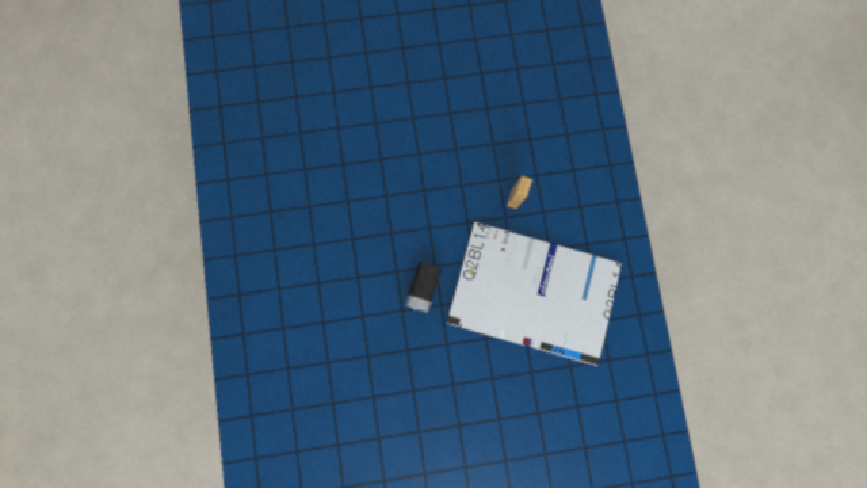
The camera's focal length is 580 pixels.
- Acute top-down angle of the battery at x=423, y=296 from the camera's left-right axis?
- 73 deg.
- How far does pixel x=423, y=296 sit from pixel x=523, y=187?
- 19.1 cm.
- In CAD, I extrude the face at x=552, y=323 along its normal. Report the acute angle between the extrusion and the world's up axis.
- 0 deg.
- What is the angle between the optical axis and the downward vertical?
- 9 deg.
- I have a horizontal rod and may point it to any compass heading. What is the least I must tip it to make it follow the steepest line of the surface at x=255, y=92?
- 0 deg.
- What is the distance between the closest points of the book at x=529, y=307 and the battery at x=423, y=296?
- 2.7 cm.
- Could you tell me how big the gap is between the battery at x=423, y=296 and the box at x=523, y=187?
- 13.0 cm.
